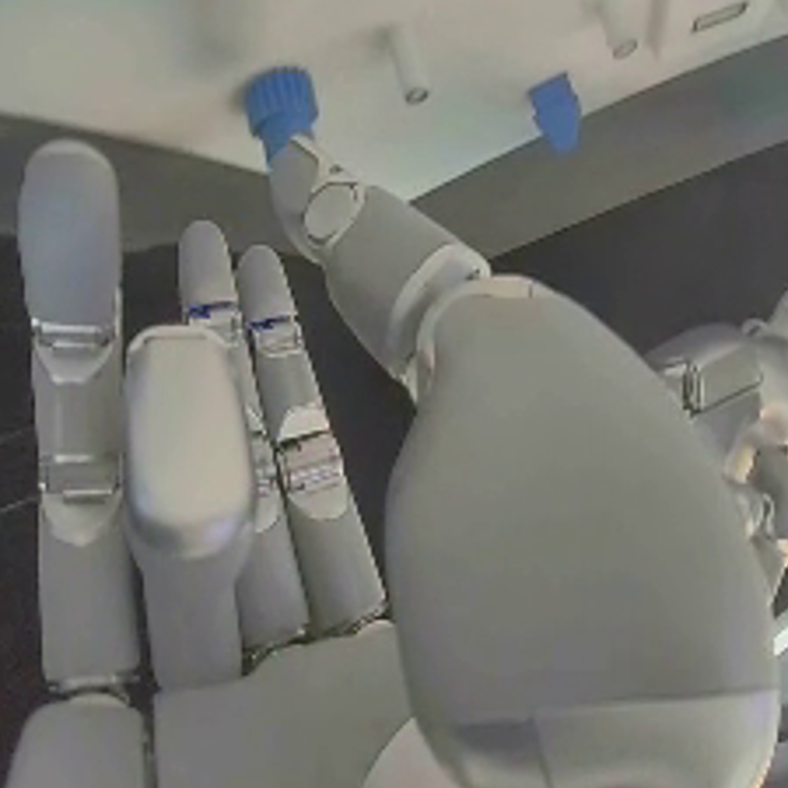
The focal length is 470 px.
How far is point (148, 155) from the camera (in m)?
0.14
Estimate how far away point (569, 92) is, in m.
0.18
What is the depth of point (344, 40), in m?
0.13
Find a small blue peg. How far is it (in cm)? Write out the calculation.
Location: (281, 92)
Edges: (249, 129), (313, 93)
Size in the image = sqrt((313 - 249)**2 + (129 - 93)**2) = 73 px
Real size ~ 2.1 cm
Distance = focal length * real size / size in the image = 470 * 2.1 / 73 = 13.5 cm
